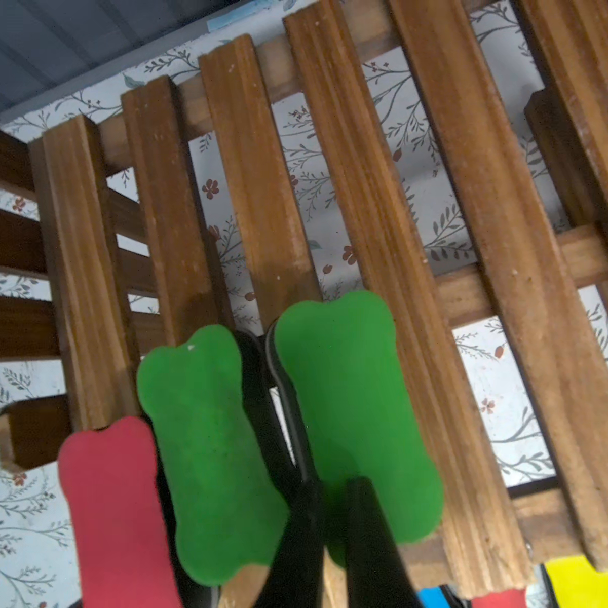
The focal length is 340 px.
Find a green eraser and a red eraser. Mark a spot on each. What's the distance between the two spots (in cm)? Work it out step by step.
Green eraser: pixel (353, 401), depth ~ 10.2 cm
Red eraser: pixel (114, 505), depth ~ 11.1 cm
Difference in the image plane ~ 8.5 cm
Depth difference = 11.1 - 10.2 = 0.9 cm
Total distance = sqrt(difference in the image plane**2 + depth difference**2) = sqrt(8.5**2 + 0.9**2) = 8.5 cm
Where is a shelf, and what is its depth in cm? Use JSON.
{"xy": [529, 274], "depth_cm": 11.2}
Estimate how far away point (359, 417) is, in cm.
10.1
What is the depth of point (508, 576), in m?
0.105
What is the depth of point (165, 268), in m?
0.136
